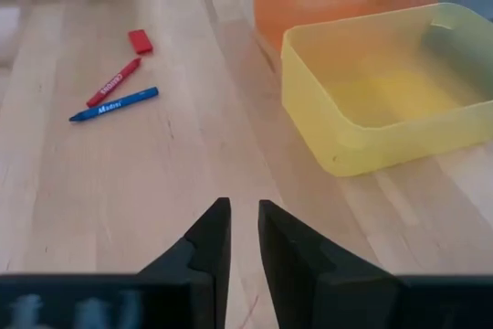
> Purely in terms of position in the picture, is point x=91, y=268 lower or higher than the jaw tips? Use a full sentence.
Point x=91, y=268 is lower in the picture.
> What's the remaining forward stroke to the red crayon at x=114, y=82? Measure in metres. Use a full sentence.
The fingertips would draw level with the red crayon at x=114, y=82 after a forward move of 0.221 m.
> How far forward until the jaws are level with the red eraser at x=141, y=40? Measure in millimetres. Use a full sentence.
Only counting the approach direction, the red eraser at x=141, y=40 is forward of the fingertip plane by 286 mm.
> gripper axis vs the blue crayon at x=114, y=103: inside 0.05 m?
No.
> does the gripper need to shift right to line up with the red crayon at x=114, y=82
No.
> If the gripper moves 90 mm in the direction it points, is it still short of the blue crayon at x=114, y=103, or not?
Yes.
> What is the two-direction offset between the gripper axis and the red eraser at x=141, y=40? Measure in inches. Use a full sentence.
In the end effector's frame, pointing the fingers straight at the red eraser at x=141, y=40 calls for a shift of 4.2 in to the left and 2.8 in up.
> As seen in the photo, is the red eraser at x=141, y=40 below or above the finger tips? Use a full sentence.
The red eraser at x=141, y=40 appears above the finger tips in the photo.
